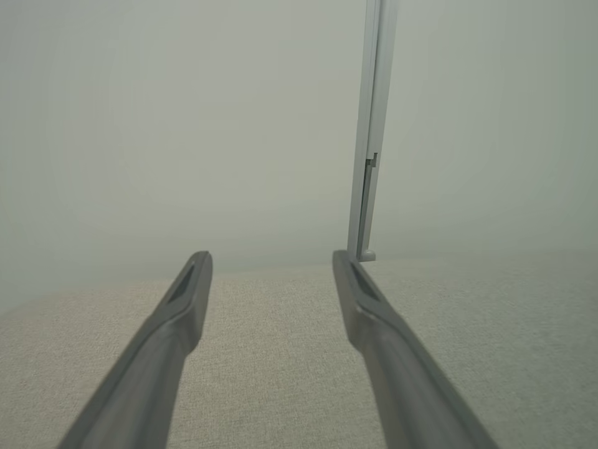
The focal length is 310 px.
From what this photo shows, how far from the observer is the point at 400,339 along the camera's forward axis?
0.240ft

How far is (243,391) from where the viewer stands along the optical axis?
0.263 m

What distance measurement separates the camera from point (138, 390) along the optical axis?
0.058 m

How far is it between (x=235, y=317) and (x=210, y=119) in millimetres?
459

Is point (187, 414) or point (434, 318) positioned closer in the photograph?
point (187, 414)

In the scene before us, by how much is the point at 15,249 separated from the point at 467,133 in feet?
3.664

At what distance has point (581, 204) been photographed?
3.050ft

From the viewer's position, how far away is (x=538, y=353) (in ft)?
1.055

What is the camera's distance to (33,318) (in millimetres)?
369

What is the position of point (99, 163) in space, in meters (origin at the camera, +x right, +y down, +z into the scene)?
(-0.427, -0.132, 0.627)

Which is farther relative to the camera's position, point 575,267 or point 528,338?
point 575,267

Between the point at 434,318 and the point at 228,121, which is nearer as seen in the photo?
the point at 434,318

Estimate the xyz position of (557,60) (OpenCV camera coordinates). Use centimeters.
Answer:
(63.4, -40.2, 77.1)

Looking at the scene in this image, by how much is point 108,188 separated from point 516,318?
76.3 centimetres

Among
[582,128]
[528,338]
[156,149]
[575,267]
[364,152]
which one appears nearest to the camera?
[528,338]

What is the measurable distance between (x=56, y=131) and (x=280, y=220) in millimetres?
513

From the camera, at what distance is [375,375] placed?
2.88 inches

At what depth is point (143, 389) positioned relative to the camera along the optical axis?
0.059 metres

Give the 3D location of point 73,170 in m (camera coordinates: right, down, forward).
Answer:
(-0.483, -0.117, 0.618)

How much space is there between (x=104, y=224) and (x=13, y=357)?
416 mm

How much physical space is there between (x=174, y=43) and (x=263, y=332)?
0.584 m

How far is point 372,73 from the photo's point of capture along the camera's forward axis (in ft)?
2.302

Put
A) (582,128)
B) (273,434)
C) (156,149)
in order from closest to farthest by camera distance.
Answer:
1. (273,434)
2. (156,149)
3. (582,128)
